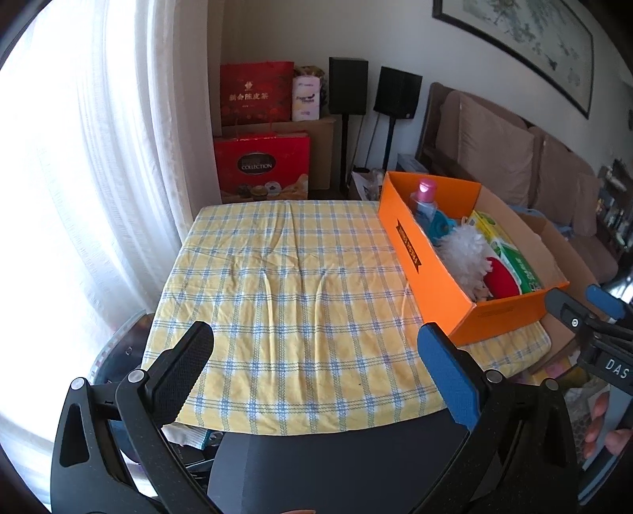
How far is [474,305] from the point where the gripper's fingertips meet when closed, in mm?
162

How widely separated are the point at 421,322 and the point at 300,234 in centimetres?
23.6

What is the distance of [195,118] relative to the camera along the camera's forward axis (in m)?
0.448

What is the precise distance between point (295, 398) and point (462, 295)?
192mm

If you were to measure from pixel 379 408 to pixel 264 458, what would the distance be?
130 mm

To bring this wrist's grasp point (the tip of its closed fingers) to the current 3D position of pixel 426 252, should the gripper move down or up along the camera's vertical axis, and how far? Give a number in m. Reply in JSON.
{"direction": "up", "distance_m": 0.038}

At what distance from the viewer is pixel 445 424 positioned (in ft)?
0.667

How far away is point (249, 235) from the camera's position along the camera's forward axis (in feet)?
1.316

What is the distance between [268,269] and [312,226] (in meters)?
0.124

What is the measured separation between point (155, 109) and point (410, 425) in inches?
22.31

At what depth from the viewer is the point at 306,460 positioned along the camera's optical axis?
0.602ft

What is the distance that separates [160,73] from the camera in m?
0.248

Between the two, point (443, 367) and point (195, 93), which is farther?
point (195, 93)

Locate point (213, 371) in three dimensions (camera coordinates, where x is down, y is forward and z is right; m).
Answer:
(0.126, 0.228, -0.110)

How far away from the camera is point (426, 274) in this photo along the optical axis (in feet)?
0.897

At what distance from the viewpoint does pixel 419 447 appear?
0.629ft

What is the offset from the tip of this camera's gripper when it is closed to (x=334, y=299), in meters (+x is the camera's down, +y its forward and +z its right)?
(0.022, 0.182, 0.027)

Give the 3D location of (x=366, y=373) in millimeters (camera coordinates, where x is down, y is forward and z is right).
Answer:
(126, 236, 55)

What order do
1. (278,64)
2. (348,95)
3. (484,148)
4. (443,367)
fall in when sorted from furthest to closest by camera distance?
1. (484,148)
2. (348,95)
3. (278,64)
4. (443,367)

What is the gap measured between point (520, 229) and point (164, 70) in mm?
679

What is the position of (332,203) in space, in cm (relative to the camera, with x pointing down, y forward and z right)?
(-10.5, 48.3, 3.6)

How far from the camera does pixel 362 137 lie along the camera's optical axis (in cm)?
106.7

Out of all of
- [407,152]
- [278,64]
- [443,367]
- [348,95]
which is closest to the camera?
[443,367]

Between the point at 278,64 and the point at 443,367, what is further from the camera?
the point at 278,64

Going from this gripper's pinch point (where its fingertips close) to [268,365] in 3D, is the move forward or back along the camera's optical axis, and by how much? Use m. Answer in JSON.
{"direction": "forward", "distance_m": 0.109}

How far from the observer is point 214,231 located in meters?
0.406

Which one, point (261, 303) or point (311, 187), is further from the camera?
point (311, 187)
